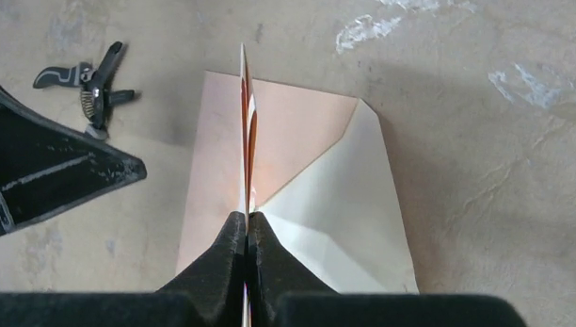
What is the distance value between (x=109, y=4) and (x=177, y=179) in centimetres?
16.3

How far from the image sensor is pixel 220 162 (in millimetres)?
264

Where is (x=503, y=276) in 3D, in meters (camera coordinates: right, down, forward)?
(0.088, 0.047, 0.174)

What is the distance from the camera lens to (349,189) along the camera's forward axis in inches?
8.34

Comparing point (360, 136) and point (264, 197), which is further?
point (264, 197)

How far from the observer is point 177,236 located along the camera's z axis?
11.62 inches

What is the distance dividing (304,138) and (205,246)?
110 mm

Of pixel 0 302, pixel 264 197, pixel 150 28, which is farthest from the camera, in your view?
pixel 150 28

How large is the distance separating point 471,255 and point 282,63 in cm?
13.6

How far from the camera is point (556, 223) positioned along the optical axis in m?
0.163

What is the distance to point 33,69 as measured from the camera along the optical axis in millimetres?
420

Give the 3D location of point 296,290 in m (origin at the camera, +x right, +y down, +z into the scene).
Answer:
(0.002, 0.024, 0.078)

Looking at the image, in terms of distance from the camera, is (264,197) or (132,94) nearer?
(264,197)

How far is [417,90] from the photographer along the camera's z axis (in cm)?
19.1

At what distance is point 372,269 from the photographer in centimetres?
20.6

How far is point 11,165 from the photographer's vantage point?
0.200 meters

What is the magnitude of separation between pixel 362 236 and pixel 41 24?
1.288ft

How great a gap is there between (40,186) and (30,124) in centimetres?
3.3

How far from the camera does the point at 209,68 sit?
26.5 cm

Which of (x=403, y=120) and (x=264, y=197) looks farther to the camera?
(x=264, y=197)

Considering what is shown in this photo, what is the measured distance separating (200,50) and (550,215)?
213mm

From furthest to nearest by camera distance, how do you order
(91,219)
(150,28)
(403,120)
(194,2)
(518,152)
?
1. (91,219)
2. (150,28)
3. (194,2)
4. (403,120)
5. (518,152)

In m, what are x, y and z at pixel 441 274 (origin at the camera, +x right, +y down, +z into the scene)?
(0.069, 0.050, 0.188)
